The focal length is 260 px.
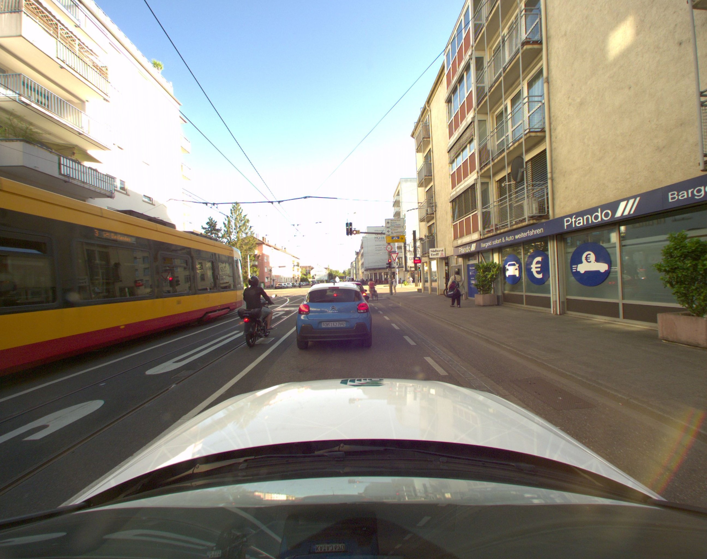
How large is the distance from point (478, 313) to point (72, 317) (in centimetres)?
1052

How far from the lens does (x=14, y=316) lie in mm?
4096

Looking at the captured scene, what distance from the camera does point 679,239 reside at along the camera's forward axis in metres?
4.61

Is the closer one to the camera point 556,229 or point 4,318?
point 4,318

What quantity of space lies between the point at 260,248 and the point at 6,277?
226ft

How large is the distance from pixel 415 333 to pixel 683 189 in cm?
593

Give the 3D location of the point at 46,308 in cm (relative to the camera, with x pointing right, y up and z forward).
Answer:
(-537, -52, 455)

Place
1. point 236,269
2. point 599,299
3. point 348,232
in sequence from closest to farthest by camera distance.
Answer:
point 599,299 < point 236,269 < point 348,232

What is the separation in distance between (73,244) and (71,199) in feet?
2.86

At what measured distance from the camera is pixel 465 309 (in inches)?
424

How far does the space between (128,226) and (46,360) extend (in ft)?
10.6

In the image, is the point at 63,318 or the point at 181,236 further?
the point at 181,236

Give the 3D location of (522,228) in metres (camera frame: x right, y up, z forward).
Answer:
(5.61, 1.68, 9.06)

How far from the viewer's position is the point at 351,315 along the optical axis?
572cm

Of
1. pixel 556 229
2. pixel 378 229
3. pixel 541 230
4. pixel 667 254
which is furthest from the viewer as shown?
pixel 378 229

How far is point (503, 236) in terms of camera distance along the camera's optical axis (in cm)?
1014

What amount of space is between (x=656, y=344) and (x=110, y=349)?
11739 millimetres

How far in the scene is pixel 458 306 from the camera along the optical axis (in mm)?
11542

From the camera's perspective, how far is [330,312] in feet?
18.6

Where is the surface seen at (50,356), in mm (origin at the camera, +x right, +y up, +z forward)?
(-5337, -1337, 4580)

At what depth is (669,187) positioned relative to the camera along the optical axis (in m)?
4.91

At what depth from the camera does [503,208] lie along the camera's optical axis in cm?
990

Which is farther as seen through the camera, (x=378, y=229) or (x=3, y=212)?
(x=378, y=229)
